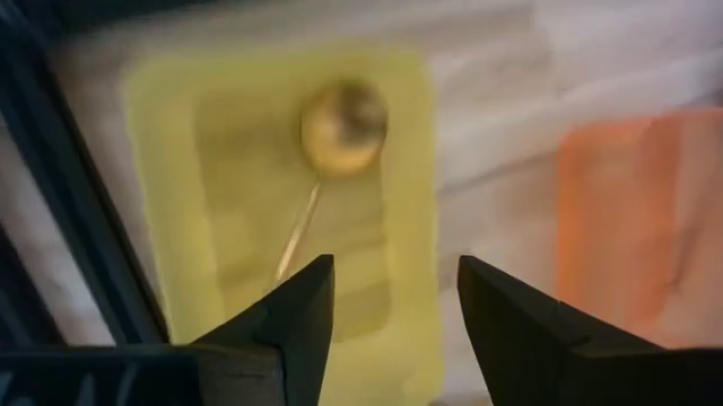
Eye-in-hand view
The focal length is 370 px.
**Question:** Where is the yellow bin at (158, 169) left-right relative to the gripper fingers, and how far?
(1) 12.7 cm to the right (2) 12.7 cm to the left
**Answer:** 2

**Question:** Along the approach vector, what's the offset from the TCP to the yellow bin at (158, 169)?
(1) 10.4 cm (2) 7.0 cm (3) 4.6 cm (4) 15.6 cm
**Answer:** 1

